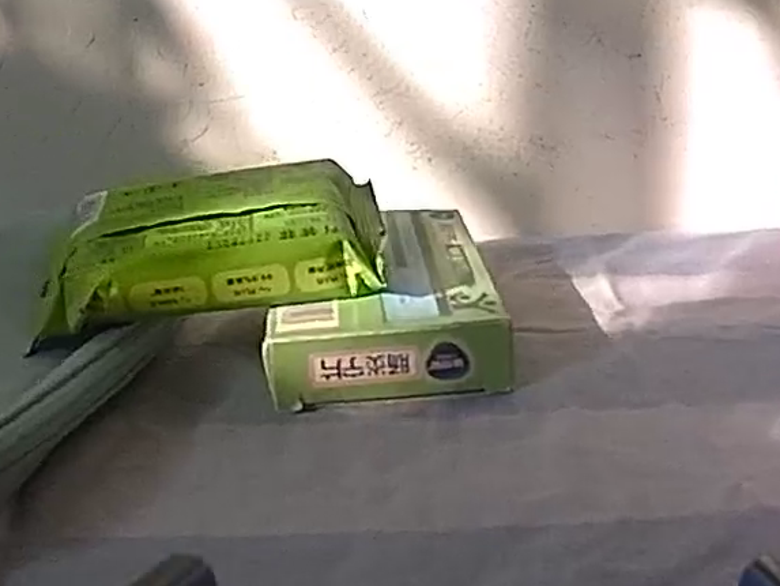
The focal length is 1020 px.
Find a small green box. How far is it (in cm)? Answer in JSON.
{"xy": [440, 330], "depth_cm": 32.8}
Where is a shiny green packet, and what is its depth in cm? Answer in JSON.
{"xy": [251, 239], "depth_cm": 33.6}
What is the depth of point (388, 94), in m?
0.465
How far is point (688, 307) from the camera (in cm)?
40.6
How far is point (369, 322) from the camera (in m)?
0.330
